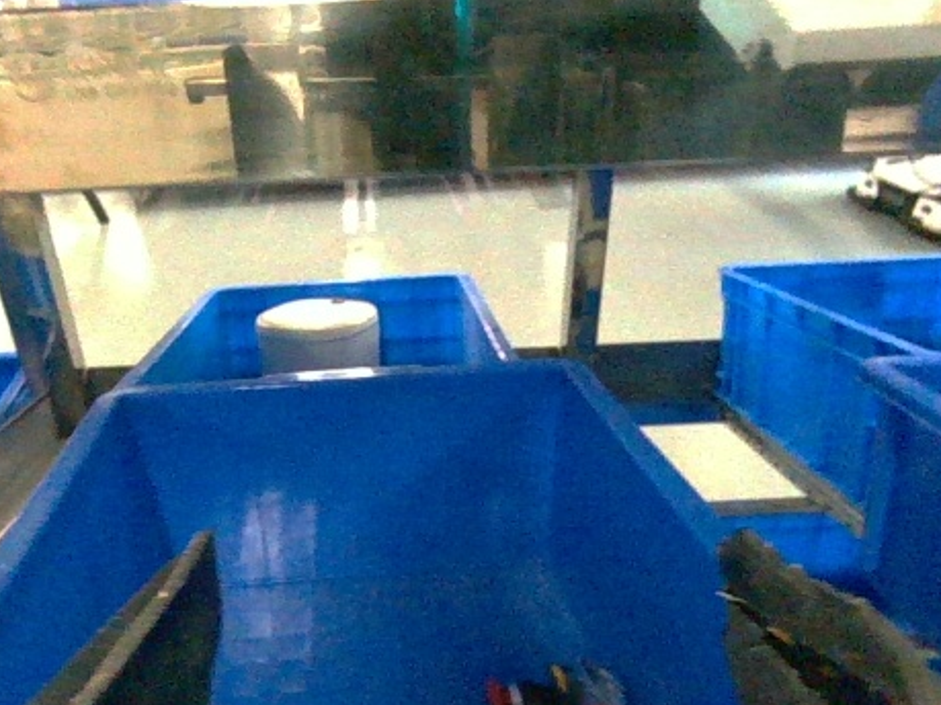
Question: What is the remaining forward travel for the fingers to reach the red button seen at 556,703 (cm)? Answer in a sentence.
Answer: Depth-wise, along the approach, the red button seen at 556,703 lies in front of the fingers by 26 centimetres.

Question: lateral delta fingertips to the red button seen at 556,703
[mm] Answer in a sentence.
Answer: The left/right gap between the gripper fingers and the red button seen at 556,703 measures 95 millimetres to the right.

